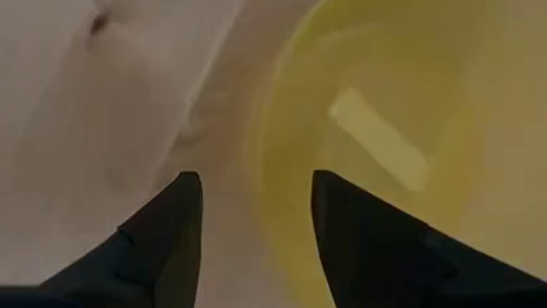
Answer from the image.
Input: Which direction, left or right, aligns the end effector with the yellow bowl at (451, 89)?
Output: From what I can see, right.
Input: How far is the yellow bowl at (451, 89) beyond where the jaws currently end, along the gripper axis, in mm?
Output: That'd be 67 mm.
